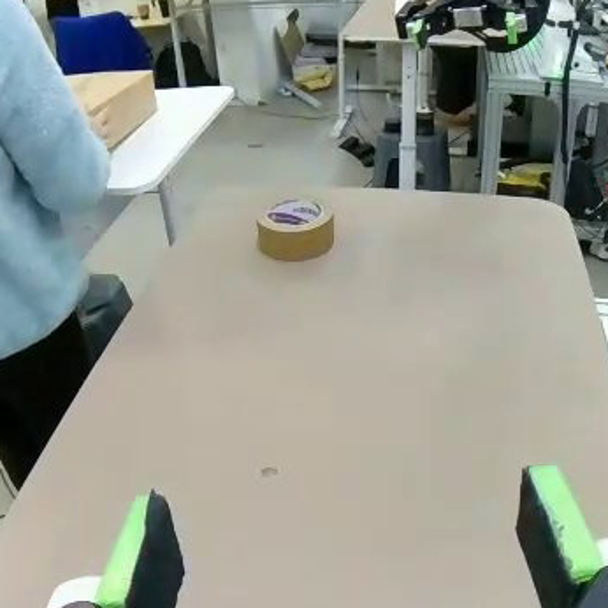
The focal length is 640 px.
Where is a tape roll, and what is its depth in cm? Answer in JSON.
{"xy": [294, 229], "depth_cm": 85.2}
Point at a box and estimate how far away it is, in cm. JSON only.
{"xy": [125, 94], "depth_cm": 131.8}
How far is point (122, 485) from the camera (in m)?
0.587
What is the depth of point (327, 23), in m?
4.458
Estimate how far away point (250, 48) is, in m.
3.913
